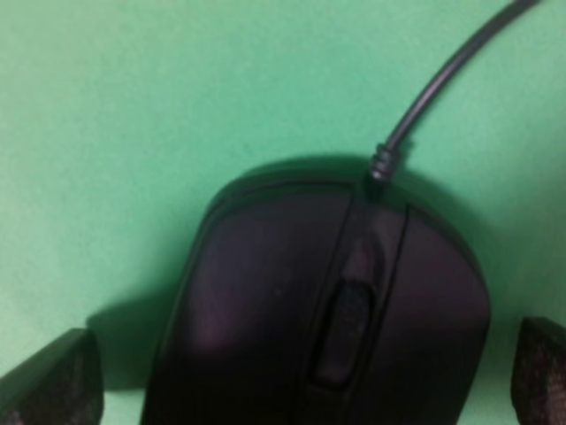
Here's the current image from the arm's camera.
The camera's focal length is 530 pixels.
In the hand cam, gripper up or down to aim squarely at the mouse @ (332, 303)?
a: down b: up
Answer: b
teleop check: sideways distance from claw to the mouse @ (332, 303)?
Answer: Right 0.5 centimetres
